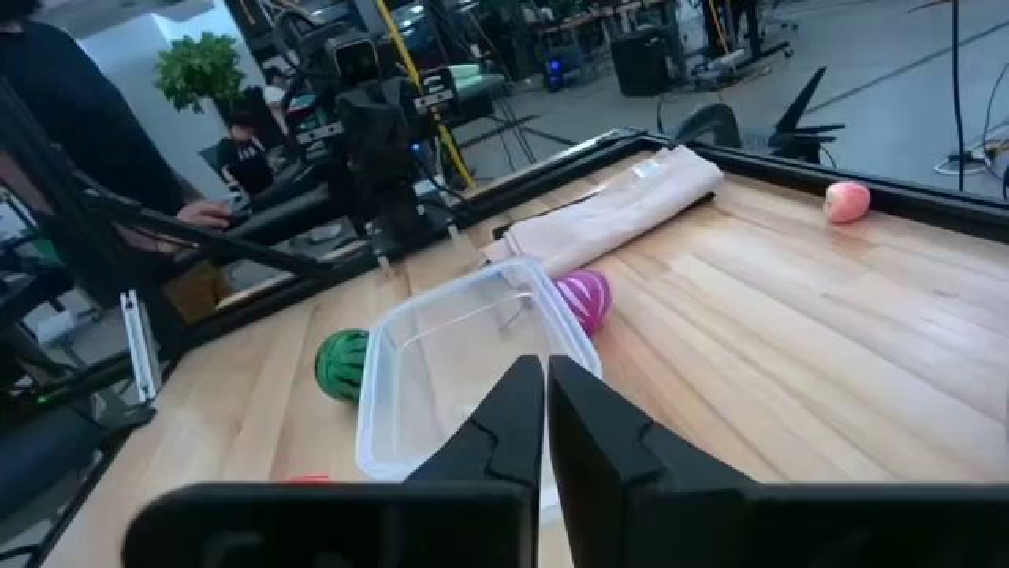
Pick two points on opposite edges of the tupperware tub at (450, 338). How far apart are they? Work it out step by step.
Actual size ≈ 12.4 cm
Edge pixels: (359, 413), (565, 306)
Apparent size = √((565 - 359)² + (413 - 306)²) = 232 px
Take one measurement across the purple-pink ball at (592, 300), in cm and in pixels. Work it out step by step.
Actual size ≈ 4.1 cm
Edge pixels: (573, 272), (603, 316)
Apparent size = √((603 - 573)² + (316 - 272)²) = 53 px
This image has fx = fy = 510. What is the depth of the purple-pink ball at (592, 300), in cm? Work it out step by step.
Distance from the camera = focal length × actual size / apparent size = 510 × 4.1 / 53 = 39.5 cm
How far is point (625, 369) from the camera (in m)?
0.351
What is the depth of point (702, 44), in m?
4.821
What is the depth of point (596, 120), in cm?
466.3
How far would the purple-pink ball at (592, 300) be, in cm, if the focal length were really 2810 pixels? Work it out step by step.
Distance from the camera = focal length × actual size / apparent size = 2810 × 4.1 / 53 = 217.4 cm
